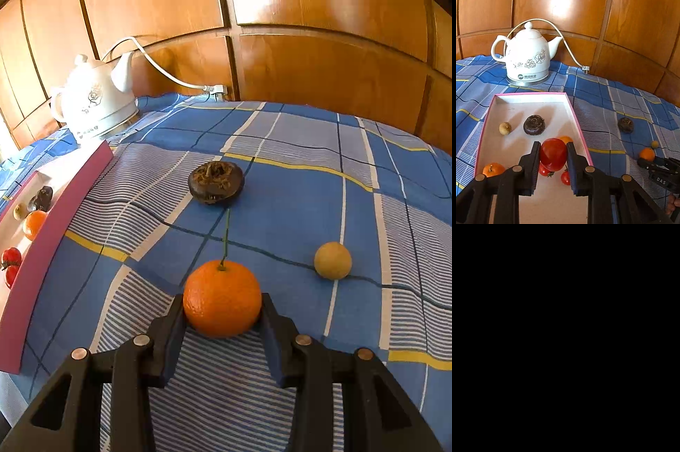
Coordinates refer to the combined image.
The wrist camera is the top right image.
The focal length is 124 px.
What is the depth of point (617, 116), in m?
0.330
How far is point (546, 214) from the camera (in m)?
0.142
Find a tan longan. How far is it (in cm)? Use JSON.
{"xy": [505, 128], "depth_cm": 22.7}
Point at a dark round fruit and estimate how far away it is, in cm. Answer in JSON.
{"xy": [533, 124], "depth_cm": 24.0}
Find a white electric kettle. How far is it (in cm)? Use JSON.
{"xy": [527, 61], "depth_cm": 32.9}
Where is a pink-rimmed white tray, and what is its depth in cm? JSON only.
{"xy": [531, 98], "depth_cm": 31.4}
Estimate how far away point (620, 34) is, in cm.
37.9
